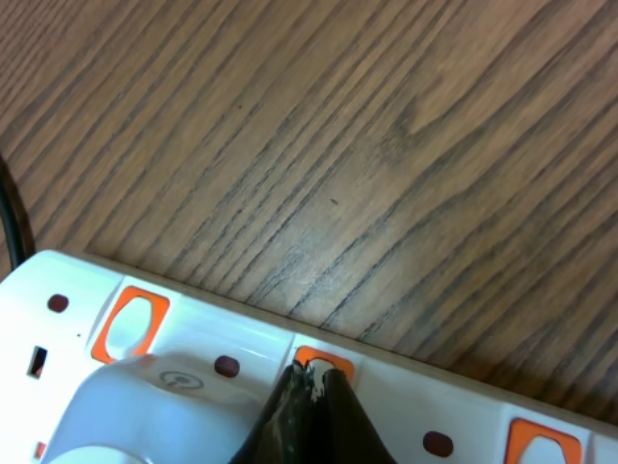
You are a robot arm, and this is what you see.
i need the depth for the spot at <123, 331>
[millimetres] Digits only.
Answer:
122
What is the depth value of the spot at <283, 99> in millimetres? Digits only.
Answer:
149
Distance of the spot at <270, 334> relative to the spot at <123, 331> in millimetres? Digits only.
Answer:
43
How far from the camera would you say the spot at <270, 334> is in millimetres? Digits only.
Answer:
116
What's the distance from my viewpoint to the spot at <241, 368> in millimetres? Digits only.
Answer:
113
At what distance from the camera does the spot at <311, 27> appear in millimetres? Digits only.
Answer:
151
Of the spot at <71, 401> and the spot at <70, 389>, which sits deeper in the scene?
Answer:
spot at <70, 389>
